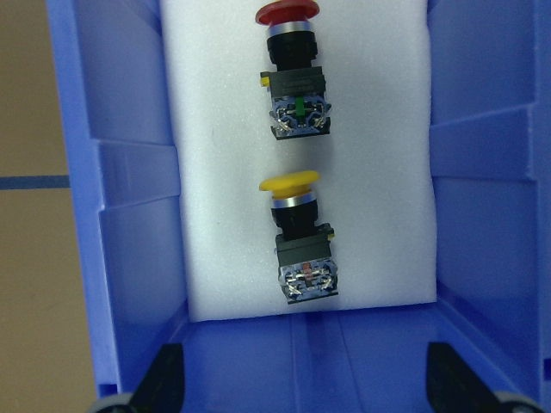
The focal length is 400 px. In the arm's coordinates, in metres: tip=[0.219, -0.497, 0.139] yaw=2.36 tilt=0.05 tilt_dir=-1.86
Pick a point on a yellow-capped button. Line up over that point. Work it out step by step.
Yellow-capped button: pixel (289, 185)
Where the gripper would land: (302, 292)
Error right in the image ≈ -0.006 m
Error up in the image ≈ 0.066 m
Image right, in the arm's axes = (cos(yaw), sin(yaw)) = (cos(2.36), sin(2.36)) = (-0.710, 0.704)
Image up, in the arm's axes = (-sin(yaw), cos(yaw)) = (-0.704, -0.710)
Move = error right · image right + error up · image up = -0.006 · (-0.710, 0.704) + 0.066 · (-0.704, -0.710) = (-0.042, -0.051) m
New position = tip + move = (0.219, -0.497) + (-0.042, -0.051) = (0.177, -0.548) m
Length of the move = √((-0.042)² + (-0.051)²) = 0.066 m
Lined up before moving (within 0.02 m)? 0.066 ≥ 0.02, so no
